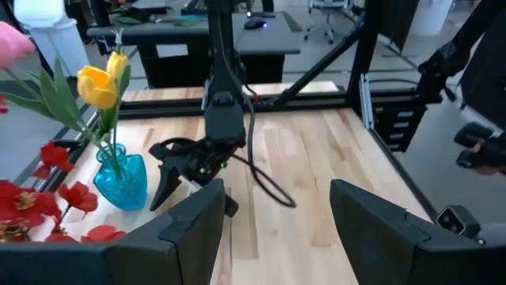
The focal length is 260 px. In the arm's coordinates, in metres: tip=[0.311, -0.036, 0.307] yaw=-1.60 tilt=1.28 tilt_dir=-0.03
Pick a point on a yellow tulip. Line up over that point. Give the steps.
Yellow tulip: at (100, 85)
Going straight down, the gripper lands: below the image
Gap right in the image: about -0.173 m
Gap up in the image: about 0.171 m
Image right, in the arm's axes = (cos(yaw), sin(yaw)) = (cos(-1.60), sin(-1.60)) = (-0.029, -1.000)
Image up, in the arm's axes = (-sin(yaw), cos(yaw)) = (1.000, -0.029)
Move = gap right * image right + gap up * image up = -0.173 * (-0.029, -1.000) + 0.171 * (1.000, -0.029) = (0.176, 0.168) m
Goal = tip + move = (0.311, -0.036) + (0.176, 0.168) = (0.487, 0.132) m
Length of the move = sqrt(0.176^2 + 0.168^2) = 0.243 m
Already lined up (within 0.02 m)? 0.243 >= 0.02, so no
